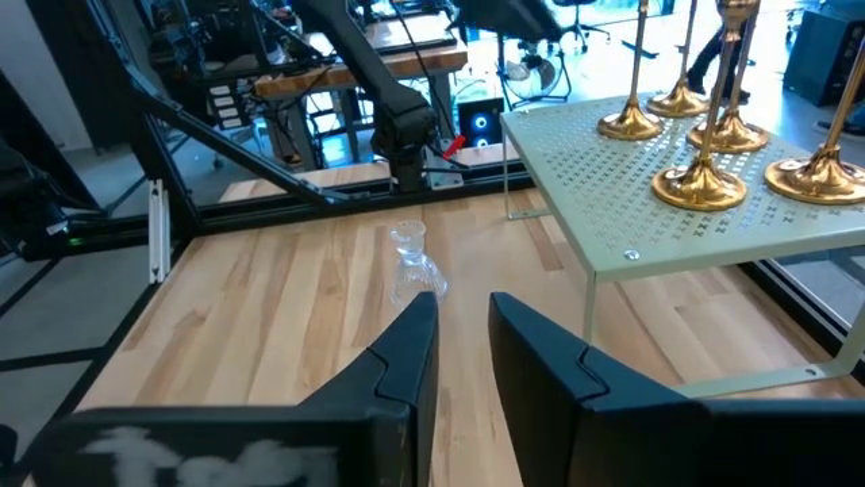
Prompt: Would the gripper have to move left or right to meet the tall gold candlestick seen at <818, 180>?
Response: My answer: right.

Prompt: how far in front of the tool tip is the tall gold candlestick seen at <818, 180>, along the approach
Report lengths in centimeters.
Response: Close to 22 centimeters.

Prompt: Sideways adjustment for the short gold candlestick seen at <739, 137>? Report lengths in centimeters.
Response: Just about 27 centimeters to the right.

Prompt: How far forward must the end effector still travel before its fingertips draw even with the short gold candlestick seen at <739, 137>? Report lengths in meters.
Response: Approximately 0.31 meters.

